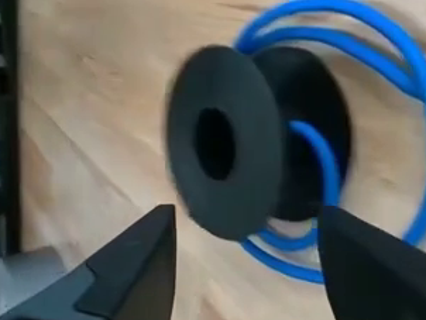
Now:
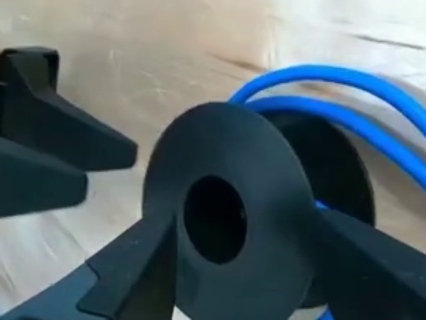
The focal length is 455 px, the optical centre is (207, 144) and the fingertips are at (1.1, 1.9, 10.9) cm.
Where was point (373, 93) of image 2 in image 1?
[346, 11]
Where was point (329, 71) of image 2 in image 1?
out of view
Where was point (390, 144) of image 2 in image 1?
[367, 54]
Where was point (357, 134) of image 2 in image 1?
[341, 50]
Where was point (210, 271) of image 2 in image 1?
[215, 187]
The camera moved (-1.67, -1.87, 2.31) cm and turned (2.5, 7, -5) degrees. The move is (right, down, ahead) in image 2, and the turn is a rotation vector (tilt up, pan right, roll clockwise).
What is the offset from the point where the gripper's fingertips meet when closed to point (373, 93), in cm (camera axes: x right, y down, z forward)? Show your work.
Match in image 1: (346, 11)
Lens distortion: small
Without the rotation = (346, 11) rotated by (-2.5, -7, 5) degrees = (296, 46)
Parallax in x = 296 - 373 = -77 px
Pixels from centre = 296 - 207 = 89 px
Depth = (focal length * move right - pixels from centre * move ahead) / parallax = (455 * (-1.67) - 89 * 2.31) / (-77) = (-759.85 - 205.59) / (-77) = -965.44 / (-77) = 12.5 cm
Right of the camera = (x - centre x) * depth / focal length = (373 - 207) * 12.5 / 455 = 4.6 cm
Down from the camera = (y - centre y) * depth / focal length = (93 - 144) * 12.5 / 455 = -1.4 cm
From the fingertips = (right, down, depth) - fingertips = (4.6, -1.4, 12.5) - (1.1, 1.9, 10.9) = (3.5, -3.3, 1.6) cm
Between the fingers? no
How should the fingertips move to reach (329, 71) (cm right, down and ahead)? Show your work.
Match in image 1: out of view, so can't triangulate
Depth: about 13.4 cm
Right of the camera = (x - centre x) * depth / focal length = (329 - 207) * 13.4 / 455 = 3.6 cm
Down from the camera = (y - centre y) * depth / focal length = (71 - 144) * 13.4 / 455 = -2.1 cm
From the fingertips = (right, down, depth) - fingertips = (3.6, -2.1, 13.4) - (1.1, 1.9, 10.9) = (2.5, -4.0, 2.5) cm
Between the fingers? no
